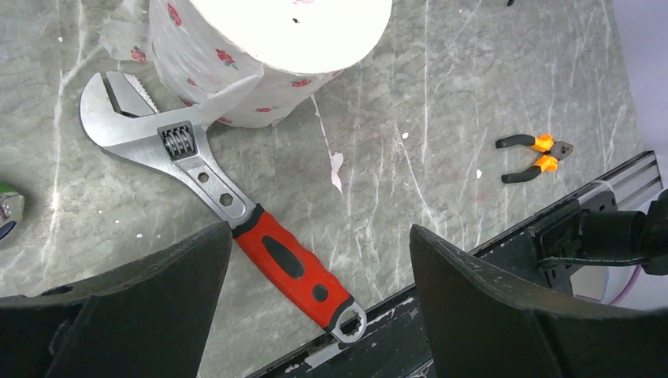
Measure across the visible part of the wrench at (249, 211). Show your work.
Actual span ≈ 21.5 cm
Endpoints: (89, 82), (343, 286)
Apparent span = √((343 - 89)² + (286 - 82)²) = 326 px
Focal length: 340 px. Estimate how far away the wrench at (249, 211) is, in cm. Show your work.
Depth = focal length × actual span / apparent span = 340 × 21.5 / 326 = 22.4 cm
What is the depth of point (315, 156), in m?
0.28
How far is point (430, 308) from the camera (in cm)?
12.0
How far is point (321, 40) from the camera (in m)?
0.15
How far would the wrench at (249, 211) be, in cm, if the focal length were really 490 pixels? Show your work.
Depth = focal length × actual span / apparent span = 490 × 21.5 / 326 = 32.3 cm
